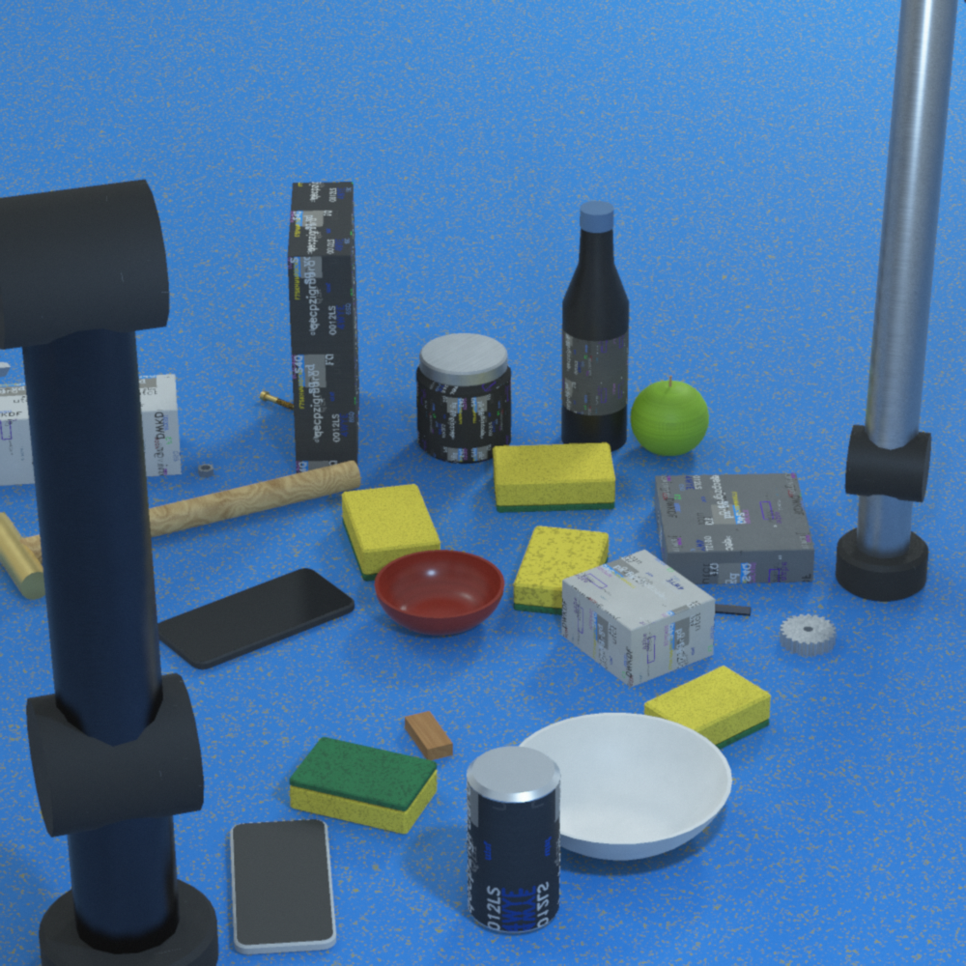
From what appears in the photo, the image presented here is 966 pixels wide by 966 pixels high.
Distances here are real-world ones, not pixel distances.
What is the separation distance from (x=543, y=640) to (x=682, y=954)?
42.0 cm

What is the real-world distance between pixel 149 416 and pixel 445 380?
0.27 meters

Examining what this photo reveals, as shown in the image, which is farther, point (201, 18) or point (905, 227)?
point (201, 18)

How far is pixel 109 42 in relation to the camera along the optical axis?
3.71 meters

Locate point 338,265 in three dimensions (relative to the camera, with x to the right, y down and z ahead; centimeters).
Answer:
(-12.5, -18.8, 270.7)

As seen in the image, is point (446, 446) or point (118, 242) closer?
point (118, 242)

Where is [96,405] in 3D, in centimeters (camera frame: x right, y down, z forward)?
(-24.2, -4.9, 196.5)

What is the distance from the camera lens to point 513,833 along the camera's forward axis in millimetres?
2188

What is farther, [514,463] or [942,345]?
[942,345]

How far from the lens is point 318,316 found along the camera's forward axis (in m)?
2.73

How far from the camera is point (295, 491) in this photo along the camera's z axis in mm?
2752

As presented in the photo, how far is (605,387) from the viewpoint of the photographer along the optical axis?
9.214 feet

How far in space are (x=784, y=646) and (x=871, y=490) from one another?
14.8 centimetres

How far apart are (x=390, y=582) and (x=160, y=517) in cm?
22.8

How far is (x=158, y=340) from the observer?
9.981 ft

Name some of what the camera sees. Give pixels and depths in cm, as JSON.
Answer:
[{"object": "sponge", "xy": [386, 525], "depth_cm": 267.2}]

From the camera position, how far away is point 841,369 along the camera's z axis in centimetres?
298.1

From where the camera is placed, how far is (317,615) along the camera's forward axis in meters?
2.59
